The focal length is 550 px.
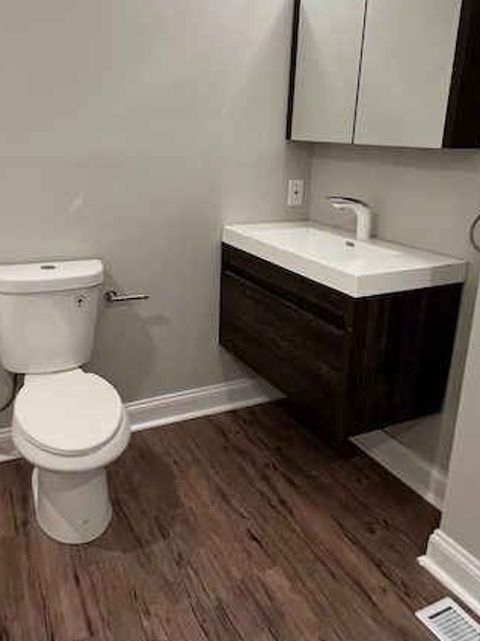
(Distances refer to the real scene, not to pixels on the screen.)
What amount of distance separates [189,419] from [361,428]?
3.08ft

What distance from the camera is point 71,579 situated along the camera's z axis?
1.67 m

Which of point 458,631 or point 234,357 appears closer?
point 458,631

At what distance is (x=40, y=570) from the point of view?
5.56ft

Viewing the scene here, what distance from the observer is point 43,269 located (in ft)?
6.24

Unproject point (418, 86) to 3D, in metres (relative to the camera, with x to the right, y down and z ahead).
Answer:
(0.55, -0.74, 1.72)

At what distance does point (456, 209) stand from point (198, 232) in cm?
98

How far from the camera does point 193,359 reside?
8.15 ft

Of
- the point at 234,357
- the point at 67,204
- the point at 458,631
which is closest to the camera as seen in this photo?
the point at 458,631

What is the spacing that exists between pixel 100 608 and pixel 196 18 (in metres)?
2.01

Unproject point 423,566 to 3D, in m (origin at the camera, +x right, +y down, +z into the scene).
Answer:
(0.55, 0.74, 1.83)

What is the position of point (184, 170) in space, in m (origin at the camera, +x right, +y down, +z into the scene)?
(-0.23, -0.62, 2.16)

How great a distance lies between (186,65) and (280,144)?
0.54m

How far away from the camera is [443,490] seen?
2072 millimetres

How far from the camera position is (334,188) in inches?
91.9

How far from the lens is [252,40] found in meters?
2.11

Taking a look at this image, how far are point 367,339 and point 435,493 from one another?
719mm

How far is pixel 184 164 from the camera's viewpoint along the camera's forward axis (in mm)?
2151

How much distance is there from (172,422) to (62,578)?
91 cm

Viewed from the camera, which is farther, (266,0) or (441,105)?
(266,0)

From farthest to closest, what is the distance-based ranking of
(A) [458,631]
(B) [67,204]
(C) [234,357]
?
(C) [234,357], (B) [67,204], (A) [458,631]

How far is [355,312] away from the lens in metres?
1.67

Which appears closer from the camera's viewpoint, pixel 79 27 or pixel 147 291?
pixel 79 27
